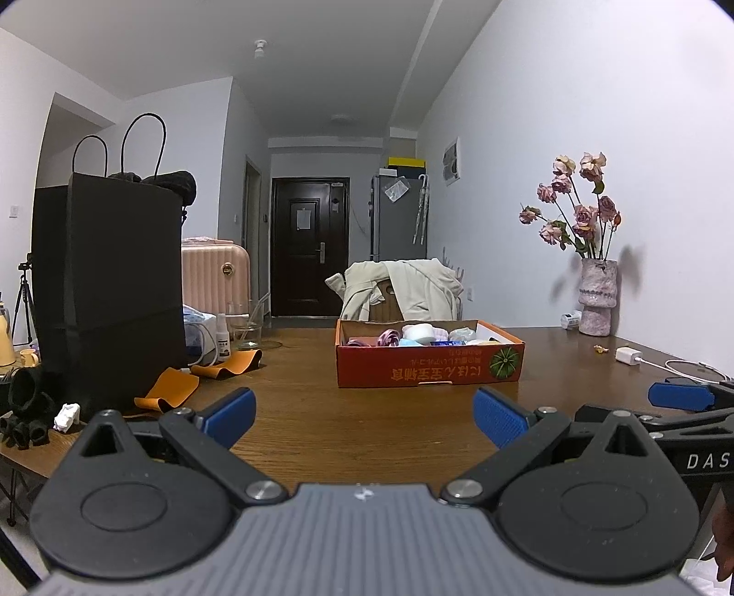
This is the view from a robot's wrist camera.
I want the one farther from the camera, the spot at pixel <235, 196> or the spot at pixel <273, 438>. spot at pixel <235, 196>
Depth estimate for the spot at pixel <286, 44>, please. Report lengths in cm. 214
What's the camera's distance to the spot at pixel <271, 254> (cm)? 497
